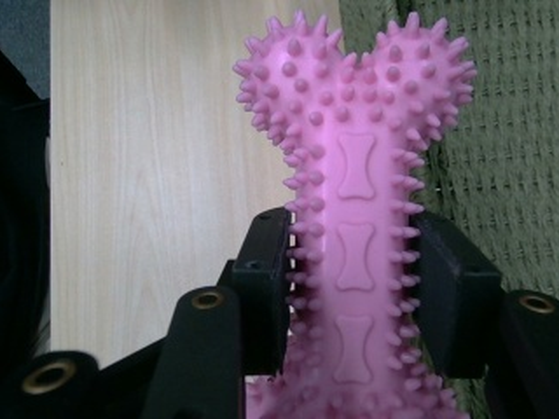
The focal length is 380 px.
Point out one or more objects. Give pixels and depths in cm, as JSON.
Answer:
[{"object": "pink spiky bone-shaped toy", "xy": [353, 217], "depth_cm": 7.2}]

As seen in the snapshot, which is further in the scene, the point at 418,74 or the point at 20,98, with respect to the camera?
the point at 20,98

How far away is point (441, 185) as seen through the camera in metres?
0.263

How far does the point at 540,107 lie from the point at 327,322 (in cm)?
28.6

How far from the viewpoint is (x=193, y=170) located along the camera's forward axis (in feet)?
0.961

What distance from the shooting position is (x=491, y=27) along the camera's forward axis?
0.934 ft

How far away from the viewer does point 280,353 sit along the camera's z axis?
7.2 cm

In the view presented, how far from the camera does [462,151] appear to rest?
0.267 metres

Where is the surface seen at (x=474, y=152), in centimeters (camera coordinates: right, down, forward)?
(14.2, -4.1, 26.5)

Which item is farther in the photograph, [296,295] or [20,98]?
[20,98]

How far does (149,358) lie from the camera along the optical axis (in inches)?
2.51

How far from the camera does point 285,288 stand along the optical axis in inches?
3.02

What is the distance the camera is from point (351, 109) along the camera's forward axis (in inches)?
2.88

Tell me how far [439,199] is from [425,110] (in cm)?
20.9

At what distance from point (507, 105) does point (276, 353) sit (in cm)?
28.4

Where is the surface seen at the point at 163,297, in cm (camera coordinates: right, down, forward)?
(-8.1, 6.2, 27.5)

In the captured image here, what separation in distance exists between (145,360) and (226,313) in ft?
0.049

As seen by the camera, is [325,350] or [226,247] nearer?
[325,350]
